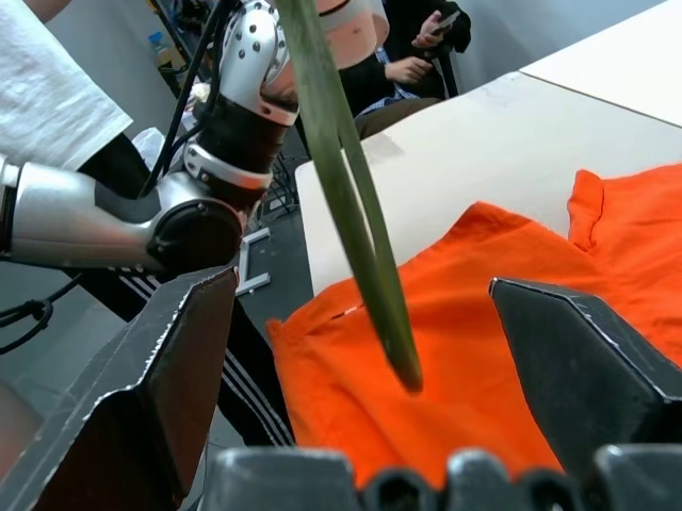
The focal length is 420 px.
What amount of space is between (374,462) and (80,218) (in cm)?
23.9

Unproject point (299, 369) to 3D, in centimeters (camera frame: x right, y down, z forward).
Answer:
(-2.6, 8.5, 31.1)

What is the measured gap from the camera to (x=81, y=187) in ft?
0.93

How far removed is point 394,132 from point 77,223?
49.8 cm

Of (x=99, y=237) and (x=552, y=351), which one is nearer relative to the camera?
(x=552, y=351)

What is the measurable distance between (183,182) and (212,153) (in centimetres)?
3.0

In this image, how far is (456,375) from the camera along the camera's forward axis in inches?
10.46

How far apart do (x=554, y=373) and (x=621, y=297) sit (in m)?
0.22

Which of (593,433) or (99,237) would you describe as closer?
(593,433)

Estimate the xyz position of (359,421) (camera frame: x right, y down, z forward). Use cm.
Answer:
(1.5, 10.4, 26.1)

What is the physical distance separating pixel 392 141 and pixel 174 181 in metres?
0.41

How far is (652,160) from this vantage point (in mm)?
369

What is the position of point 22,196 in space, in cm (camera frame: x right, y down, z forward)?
(-19.5, -3.6, 26.0)

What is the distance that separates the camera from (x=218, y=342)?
0.09 meters

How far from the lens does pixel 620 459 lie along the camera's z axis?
49 millimetres

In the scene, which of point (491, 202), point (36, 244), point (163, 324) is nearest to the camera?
point (163, 324)

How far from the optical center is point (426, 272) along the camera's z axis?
340 mm

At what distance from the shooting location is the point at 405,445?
9.28 inches

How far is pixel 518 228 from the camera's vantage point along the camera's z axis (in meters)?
0.34

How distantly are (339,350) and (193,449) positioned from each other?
255mm

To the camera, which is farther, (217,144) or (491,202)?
(491,202)

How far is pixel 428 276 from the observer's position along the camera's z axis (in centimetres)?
33.5

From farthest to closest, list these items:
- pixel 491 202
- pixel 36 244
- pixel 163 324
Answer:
1. pixel 491 202
2. pixel 36 244
3. pixel 163 324
